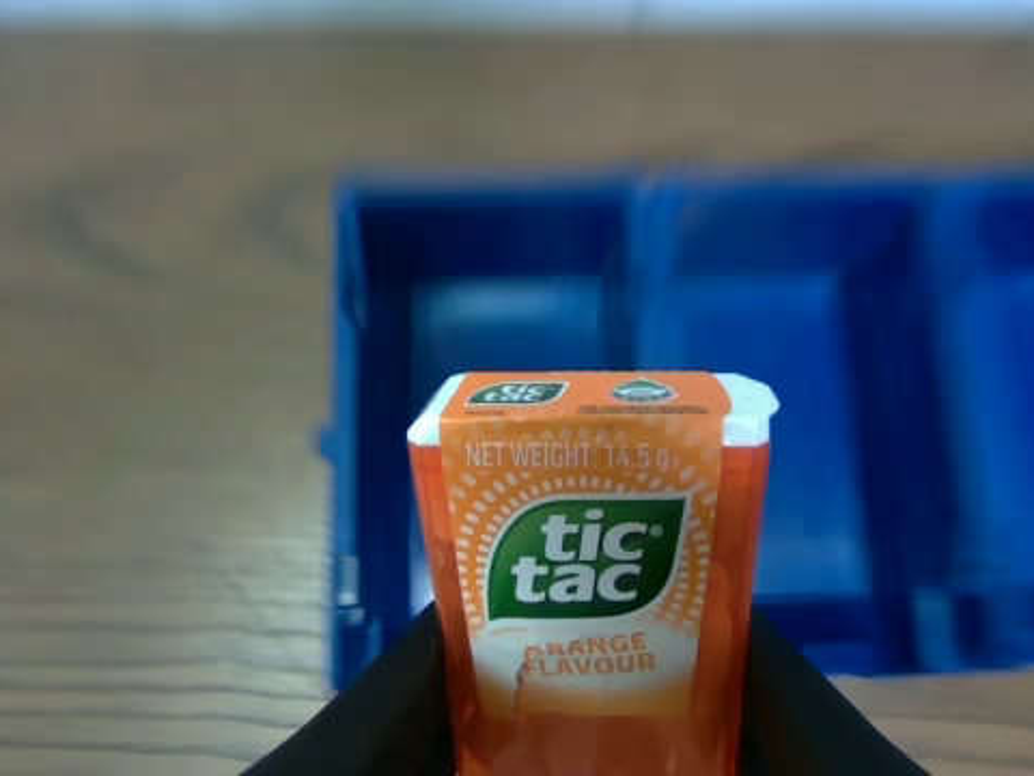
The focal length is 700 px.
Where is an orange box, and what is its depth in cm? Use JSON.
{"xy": [589, 470], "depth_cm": 7.2}
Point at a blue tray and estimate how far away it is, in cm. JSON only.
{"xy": [1019, 516], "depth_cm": 29.0}
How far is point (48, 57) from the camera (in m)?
0.308
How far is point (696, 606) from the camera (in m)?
0.077
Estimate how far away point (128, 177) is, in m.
0.300
